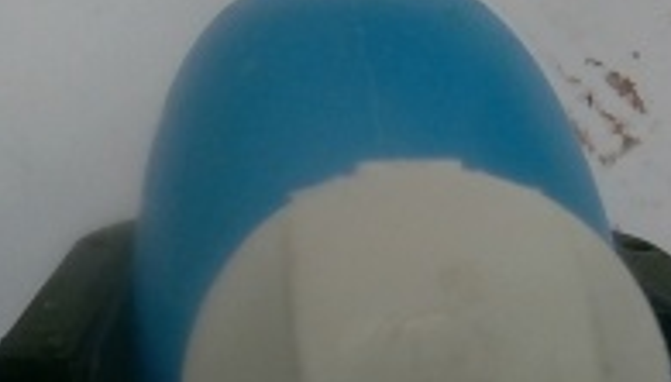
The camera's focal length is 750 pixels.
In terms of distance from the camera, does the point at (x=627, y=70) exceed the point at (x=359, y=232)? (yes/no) yes
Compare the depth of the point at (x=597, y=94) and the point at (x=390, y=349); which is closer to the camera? Weighing the point at (x=597, y=94) against the point at (x=390, y=349) for camera distance, the nearer is the point at (x=390, y=349).
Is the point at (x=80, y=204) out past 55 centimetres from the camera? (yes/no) no
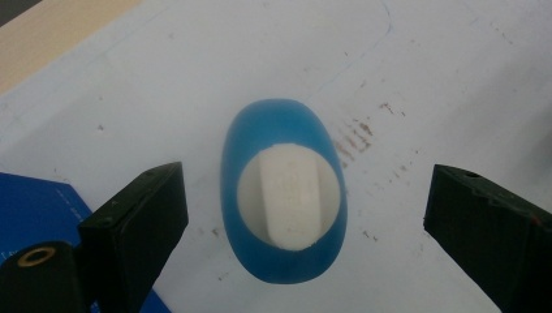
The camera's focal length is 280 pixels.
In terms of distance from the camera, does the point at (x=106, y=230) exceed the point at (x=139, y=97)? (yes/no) no
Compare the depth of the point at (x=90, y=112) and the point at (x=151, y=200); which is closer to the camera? Weighing the point at (x=90, y=112) against the point at (x=151, y=200) for camera distance, the nearer is the point at (x=151, y=200).
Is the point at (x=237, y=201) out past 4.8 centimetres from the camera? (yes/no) yes
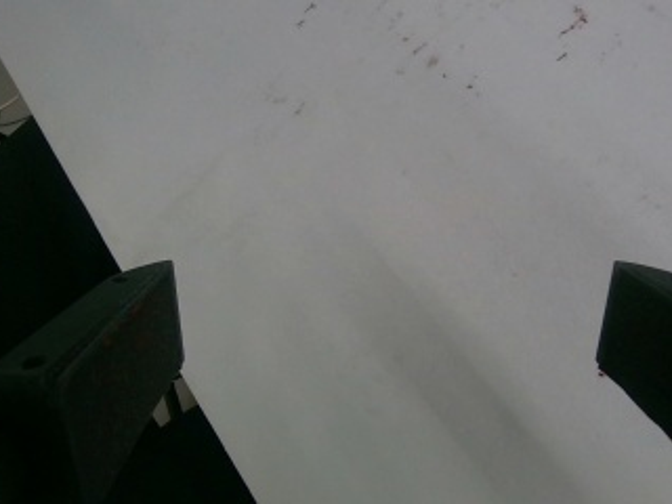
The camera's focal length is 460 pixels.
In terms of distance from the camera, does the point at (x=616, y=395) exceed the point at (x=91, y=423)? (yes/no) yes
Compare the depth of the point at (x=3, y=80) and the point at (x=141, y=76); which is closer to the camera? Weighing the point at (x=3, y=80) against the point at (x=141, y=76) for camera distance, the nearer is the point at (x=141, y=76).
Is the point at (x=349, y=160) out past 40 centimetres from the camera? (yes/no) no
